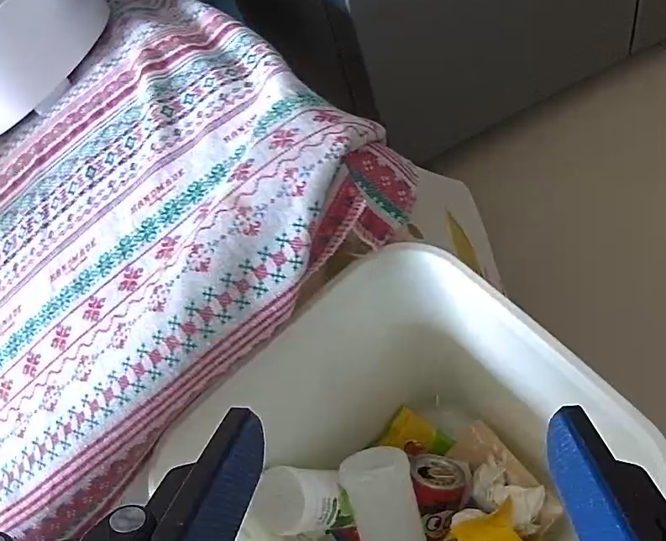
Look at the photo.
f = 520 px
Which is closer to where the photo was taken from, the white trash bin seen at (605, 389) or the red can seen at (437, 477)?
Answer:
The white trash bin, by the look of it.
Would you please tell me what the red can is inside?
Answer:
The red can is inside the white bin.
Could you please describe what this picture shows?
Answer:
A gripper with two blue-padded fingers is held over an open white bin containing a can, white containers and other litter, beside a surface covered with a patterned cloth.
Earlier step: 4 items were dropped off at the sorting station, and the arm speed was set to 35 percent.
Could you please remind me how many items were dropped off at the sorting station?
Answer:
4 items
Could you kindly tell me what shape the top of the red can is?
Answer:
The top of the can is round.
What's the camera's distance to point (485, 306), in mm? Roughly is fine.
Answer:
I'd say 274mm.
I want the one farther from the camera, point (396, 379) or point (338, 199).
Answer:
Point (396, 379), by depth.
